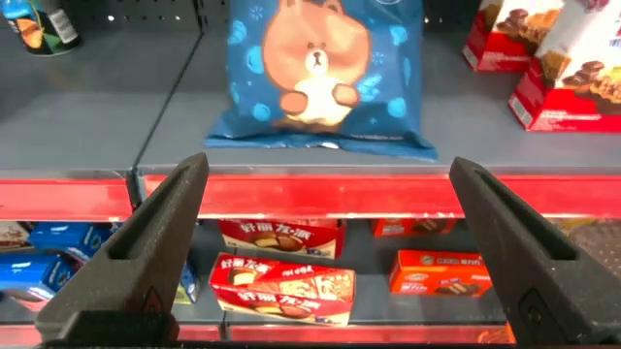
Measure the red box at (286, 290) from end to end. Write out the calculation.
Actual size: about 22.1 cm
Opposite edges: (209, 280), (353, 299)
Size in pixels = sqrt((353 - 209)^2 + (299 - 280)^2) = 145 px
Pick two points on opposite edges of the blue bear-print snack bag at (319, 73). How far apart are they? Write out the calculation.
Actual size: about 14.6 cm
Opposite edges: (227, 68), (420, 79)
Size in pixels = sqrt((420 - 227)^2 + (79 - 68)^2) = 193 px
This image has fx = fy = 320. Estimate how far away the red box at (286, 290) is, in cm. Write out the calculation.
Depth = focal length * actual size / size in pixels = 320 * 22.1 / 145 = 48.8 cm
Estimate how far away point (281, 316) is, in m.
0.534
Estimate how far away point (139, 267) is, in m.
0.072
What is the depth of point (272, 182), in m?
0.251
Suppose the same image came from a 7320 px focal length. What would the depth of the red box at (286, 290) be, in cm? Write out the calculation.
Depth = focal length * actual size / size in pixels = 7320 * 22.1 / 145 = 1115.7 cm
